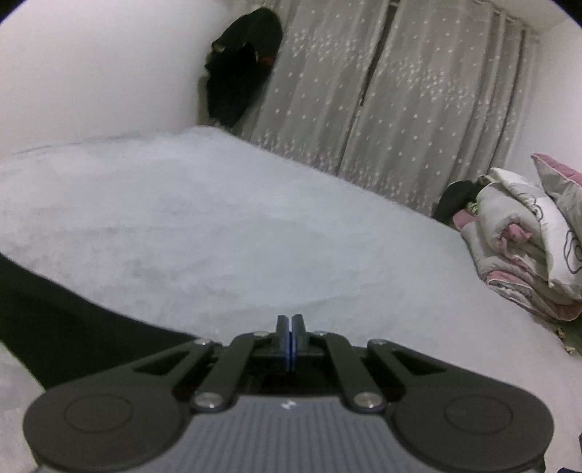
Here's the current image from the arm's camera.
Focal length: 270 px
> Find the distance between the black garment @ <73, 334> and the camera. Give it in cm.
~19.0 cm.
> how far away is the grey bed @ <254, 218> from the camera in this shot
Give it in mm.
~561 mm.
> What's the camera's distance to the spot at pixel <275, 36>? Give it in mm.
~1732 mm.
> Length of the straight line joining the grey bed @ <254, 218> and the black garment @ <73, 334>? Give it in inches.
~16.7 in.
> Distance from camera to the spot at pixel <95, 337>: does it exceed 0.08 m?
Yes.
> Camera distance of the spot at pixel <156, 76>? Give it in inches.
~56.5 in.
